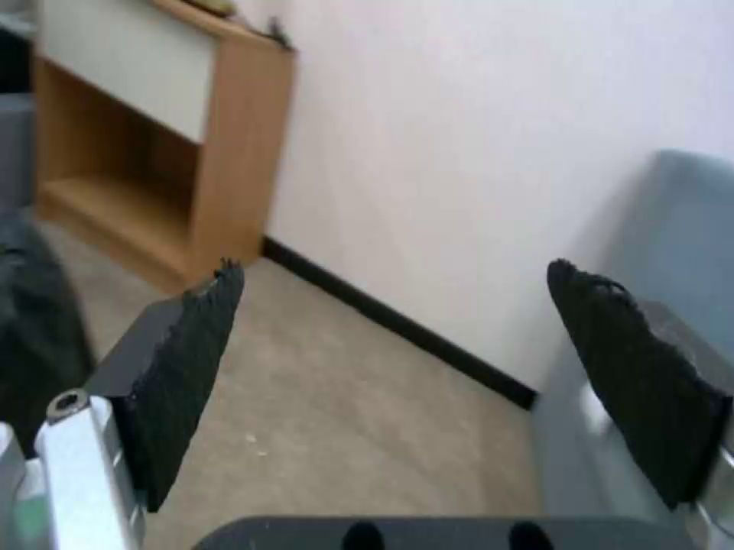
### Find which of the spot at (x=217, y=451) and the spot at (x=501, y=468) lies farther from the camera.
Of the spot at (x=217, y=451) and the spot at (x=501, y=468), the camera is farther from the spot at (x=501, y=468).

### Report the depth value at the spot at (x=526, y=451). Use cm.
From where the picture was taken, the spot at (x=526, y=451) is about 87.7 centimetres away.

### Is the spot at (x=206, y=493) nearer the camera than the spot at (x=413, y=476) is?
yes

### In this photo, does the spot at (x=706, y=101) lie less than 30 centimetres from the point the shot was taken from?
no

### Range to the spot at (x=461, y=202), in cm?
The spot at (x=461, y=202) sits 91.3 centimetres from the camera.

